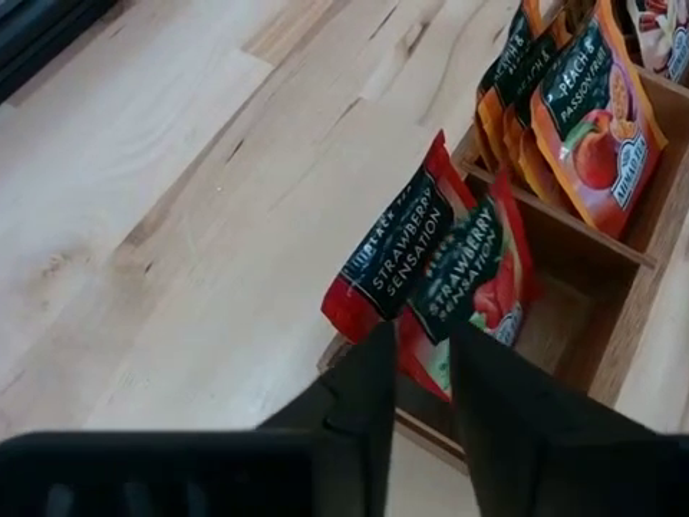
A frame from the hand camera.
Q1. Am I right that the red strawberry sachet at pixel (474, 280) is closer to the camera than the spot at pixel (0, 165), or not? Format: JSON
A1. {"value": true}

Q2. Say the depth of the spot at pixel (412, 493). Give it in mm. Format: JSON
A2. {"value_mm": 161}

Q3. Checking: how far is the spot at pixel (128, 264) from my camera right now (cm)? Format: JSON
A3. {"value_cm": 19.7}

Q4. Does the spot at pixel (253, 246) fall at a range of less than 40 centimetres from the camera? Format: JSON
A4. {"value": true}

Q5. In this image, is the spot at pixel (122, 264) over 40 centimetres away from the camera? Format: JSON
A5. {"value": false}

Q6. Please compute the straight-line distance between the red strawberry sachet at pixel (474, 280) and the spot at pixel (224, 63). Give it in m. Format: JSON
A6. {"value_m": 0.177}

